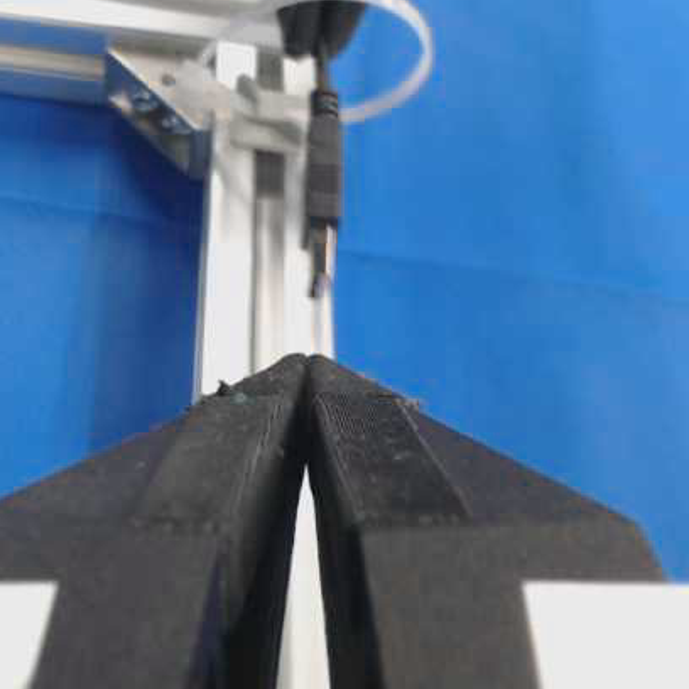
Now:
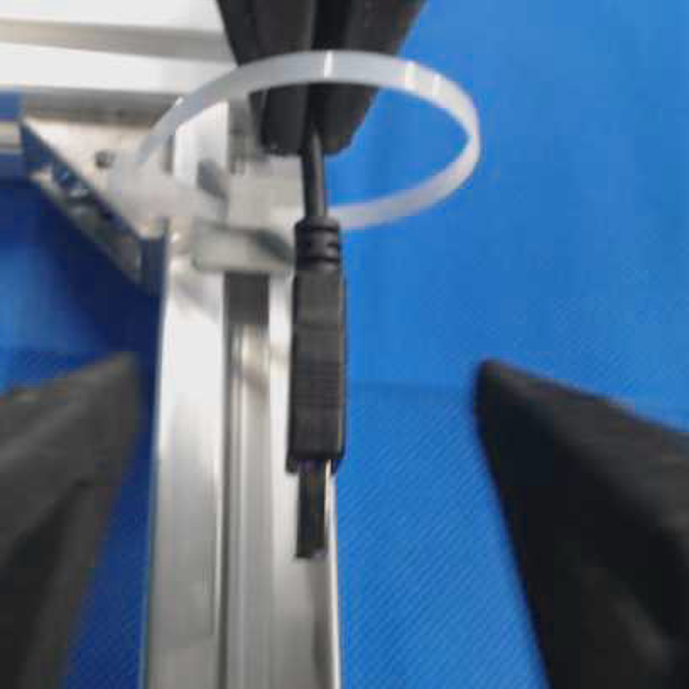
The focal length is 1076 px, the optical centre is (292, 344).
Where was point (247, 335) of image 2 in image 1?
[269, 197]
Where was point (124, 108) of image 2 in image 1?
[180, 49]
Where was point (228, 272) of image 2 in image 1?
[257, 150]
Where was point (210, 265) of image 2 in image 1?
[244, 144]
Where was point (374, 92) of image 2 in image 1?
[364, 9]
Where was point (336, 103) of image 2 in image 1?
[337, 21]
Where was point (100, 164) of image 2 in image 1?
[165, 83]
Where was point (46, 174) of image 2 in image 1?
[121, 96]
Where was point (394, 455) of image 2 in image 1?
[371, 298]
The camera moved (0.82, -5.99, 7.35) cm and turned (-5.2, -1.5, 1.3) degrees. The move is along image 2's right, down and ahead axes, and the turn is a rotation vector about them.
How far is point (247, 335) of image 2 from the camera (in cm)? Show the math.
Match in image 1: (269, 197)
Lens distortion: small
Without the rotation = (269, 197) rotated by (5.2, 1.5, -1.3) degrees = (293, 96)
Disparity in y = 96 − 335 = -239 px
Pixels from centre = 96 − 344 = -248 px
Depth = (focal length × move down − pixels from centre × move ahead) ÷ disparity = (1076 × (-5.99) − (-248) × 7.35) ÷ (-239) = (-6445.24 − (-1822.8)) ÷ (-239) = -4622.44 ÷ (-239) = 19.3 cm
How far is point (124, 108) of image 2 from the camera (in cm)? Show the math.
Match in image 1: (180, 49)
Lens distortion: small
Without the rotation = (180, 49) rotated by (5.2, 1.5, -1.3) degrees = (198, -56)
Disparity in y = -56 − 108 = -164 px
Pixels from centre = -56 − 344 = -400 px
Depth = (focal length × move down − pixels from centre × move ahead) ÷ disparity = (1076 × (-5.99) − (-400) × 7.35) ÷ (-164) = (-6445.24 − (-2940)) ÷ (-164) = -3505.24 ÷ (-164) = 21.4 cm
